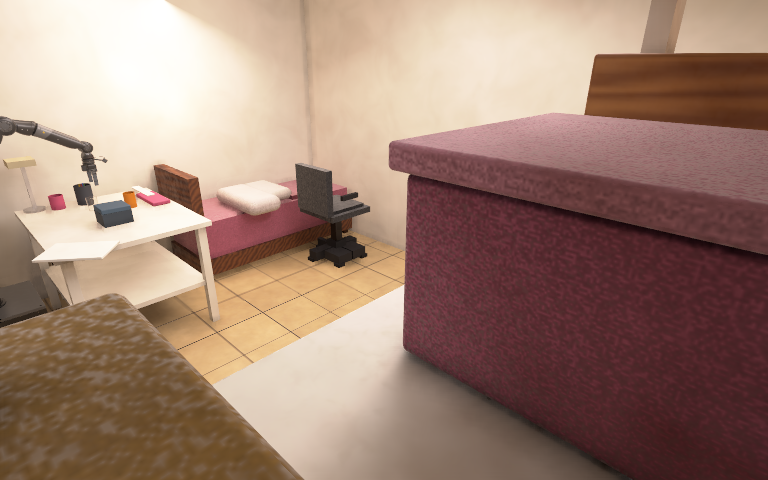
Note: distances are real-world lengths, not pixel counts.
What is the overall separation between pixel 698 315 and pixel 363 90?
3860mm

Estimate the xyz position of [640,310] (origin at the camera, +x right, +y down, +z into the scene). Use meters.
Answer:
(0.187, 0.051, 0.317)

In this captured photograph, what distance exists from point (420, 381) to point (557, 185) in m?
0.262

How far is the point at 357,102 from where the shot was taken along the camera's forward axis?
396.6 centimetres

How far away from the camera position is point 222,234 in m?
3.469

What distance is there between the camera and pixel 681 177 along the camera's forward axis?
11.87 inches

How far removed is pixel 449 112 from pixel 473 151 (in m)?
3.098

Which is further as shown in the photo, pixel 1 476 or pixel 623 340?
pixel 623 340

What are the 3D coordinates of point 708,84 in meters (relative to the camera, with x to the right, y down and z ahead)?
(0.601, -0.288, 0.804)

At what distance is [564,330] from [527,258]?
67 mm

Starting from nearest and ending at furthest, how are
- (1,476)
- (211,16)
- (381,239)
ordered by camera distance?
(1,476) → (211,16) → (381,239)

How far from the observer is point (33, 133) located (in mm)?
2495

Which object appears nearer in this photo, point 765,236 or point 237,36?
point 765,236

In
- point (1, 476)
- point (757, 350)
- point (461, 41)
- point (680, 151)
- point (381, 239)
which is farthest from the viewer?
point (381, 239)

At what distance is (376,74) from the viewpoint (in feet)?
12.197

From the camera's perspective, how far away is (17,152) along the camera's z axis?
2.882 meters

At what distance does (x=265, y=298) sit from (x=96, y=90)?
1.913m

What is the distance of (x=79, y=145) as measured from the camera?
2.673 m

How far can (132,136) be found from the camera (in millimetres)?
3351

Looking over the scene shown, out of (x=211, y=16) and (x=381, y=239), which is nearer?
(x=211, y=16)

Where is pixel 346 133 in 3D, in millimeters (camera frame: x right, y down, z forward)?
(-361, -1026, 4182)

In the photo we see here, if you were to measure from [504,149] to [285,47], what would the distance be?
4204mm

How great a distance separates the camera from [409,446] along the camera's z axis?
1.292ft
